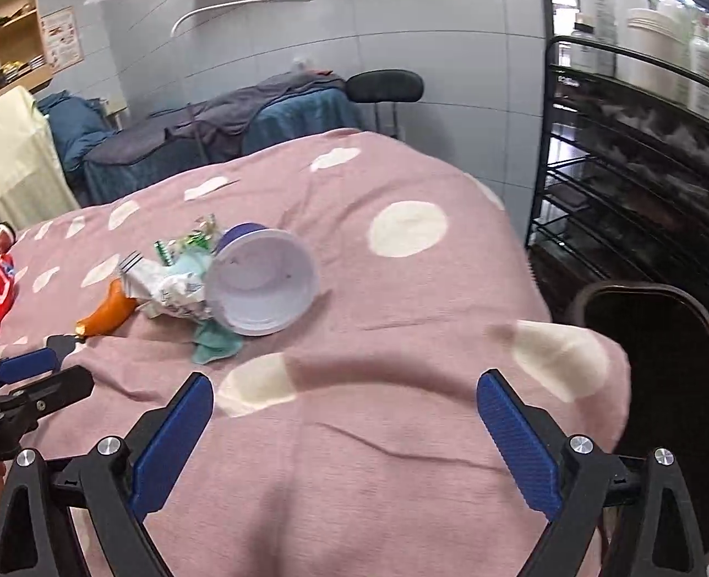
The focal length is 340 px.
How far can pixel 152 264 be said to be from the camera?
24.2 cm

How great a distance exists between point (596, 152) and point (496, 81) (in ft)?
2.225

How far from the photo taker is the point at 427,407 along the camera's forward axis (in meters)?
0.151

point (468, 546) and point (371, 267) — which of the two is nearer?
point (468, 546)

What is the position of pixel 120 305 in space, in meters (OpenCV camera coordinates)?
(-0.205, 0.016, 0.246)

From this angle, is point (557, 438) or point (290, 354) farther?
point (290, 354)

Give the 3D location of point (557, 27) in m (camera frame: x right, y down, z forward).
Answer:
(0.681, -0.849, 0.708)

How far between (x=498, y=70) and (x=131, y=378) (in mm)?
1280

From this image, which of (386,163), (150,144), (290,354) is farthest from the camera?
(150,144)

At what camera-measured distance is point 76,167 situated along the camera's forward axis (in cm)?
144.5

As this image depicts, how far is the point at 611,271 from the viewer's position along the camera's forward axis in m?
0.542

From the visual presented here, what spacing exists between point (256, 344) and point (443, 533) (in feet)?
0.684

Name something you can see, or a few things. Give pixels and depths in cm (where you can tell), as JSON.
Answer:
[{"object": "dark trash bin", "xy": [669, 395]}, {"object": "tipped blue cup", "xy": [258, 282], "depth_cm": 30.2}, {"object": "black wire cart", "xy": [652, 158]}]

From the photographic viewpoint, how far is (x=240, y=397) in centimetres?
20.2

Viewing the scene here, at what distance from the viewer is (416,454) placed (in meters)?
0.134

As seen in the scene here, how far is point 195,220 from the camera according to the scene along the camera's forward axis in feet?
1.185

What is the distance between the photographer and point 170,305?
8.96 inches

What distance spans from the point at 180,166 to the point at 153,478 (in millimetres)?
1163
